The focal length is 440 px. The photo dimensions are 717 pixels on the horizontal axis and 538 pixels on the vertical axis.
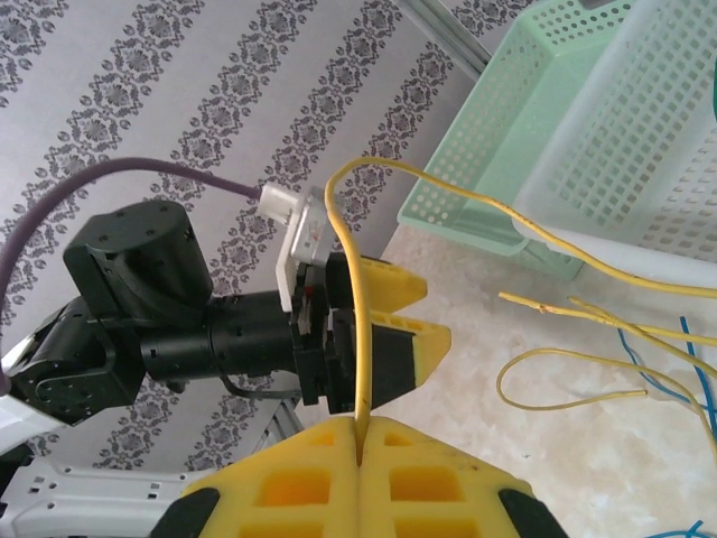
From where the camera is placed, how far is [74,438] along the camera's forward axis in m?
0.686

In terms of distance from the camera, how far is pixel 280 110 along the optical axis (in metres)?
0.727

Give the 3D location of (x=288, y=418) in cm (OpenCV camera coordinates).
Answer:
(-12.1, 24.9, 75.8)

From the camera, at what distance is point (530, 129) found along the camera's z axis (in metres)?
0.586

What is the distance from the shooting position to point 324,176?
774 mm

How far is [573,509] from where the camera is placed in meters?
0.320

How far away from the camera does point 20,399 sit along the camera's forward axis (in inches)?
11.34

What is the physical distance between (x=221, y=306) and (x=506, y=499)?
253 mm

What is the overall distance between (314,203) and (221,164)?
1.650 feet

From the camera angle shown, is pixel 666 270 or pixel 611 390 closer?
pixel 666 270

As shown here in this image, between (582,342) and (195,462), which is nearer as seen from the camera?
(582,342)

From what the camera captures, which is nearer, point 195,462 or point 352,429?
point 352,429

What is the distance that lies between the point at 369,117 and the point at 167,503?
65.4 centimetres

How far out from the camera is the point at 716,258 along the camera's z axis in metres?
0.317

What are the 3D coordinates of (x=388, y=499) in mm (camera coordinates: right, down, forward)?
(4, 31, 61)

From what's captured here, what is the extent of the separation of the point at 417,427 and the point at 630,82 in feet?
1.282

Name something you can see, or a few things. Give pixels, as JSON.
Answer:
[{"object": "yellow cable", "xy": [361, 307]}]

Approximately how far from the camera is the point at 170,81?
65.7cm
